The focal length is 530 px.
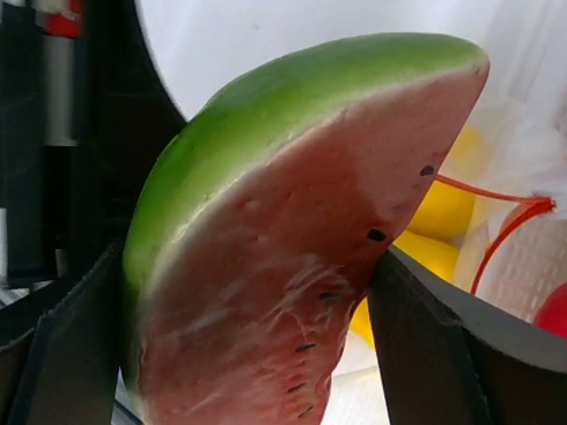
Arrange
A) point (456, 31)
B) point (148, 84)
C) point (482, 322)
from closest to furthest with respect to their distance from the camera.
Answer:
point (482, 322) < point (148, 84) < point (456, 31)

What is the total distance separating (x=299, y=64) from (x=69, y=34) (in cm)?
6.0

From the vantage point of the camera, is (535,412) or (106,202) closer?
(535,412)

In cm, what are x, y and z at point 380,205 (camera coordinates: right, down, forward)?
(2.1, -0.2, 11.5)

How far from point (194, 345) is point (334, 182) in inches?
1.89

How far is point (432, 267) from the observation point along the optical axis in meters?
0.278

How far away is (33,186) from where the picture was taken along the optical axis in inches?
5.07

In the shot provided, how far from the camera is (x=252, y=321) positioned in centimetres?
12.1

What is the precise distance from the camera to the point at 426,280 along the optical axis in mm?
113

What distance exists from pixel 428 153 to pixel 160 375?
2.99 inches

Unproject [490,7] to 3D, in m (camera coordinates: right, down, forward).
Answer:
(0.147, -0.146, 0.376)

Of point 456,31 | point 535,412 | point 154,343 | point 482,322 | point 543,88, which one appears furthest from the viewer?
point 456,31

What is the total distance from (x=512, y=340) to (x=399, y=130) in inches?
1.67

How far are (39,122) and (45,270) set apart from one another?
0.039 metres

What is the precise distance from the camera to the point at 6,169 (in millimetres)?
126

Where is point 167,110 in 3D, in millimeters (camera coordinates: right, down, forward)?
(-35, -31, 158)

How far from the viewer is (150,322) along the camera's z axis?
0.110 metres

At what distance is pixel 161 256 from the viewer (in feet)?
0.337

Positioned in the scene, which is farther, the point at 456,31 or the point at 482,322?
the point at 456,31

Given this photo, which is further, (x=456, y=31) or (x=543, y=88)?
(x=456, y=31)

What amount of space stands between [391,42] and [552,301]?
22.0cm

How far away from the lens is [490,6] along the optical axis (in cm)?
37.6

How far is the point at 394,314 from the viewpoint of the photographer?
120 millimetres
